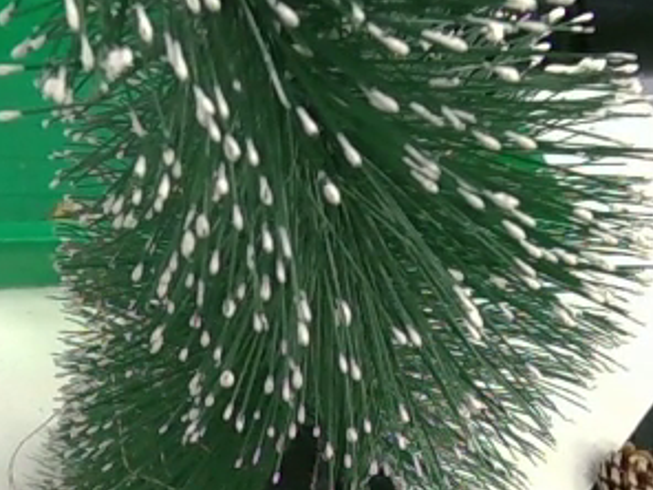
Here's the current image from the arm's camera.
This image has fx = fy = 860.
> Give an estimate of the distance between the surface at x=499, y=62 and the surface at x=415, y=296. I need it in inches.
1.4 in
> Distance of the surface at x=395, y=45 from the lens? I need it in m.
0.118 m
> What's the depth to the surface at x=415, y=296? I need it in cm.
13.3 cm
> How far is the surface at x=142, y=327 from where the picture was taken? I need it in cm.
15.6 cm
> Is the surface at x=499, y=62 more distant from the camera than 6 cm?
yes
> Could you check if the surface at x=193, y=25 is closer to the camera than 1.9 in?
no
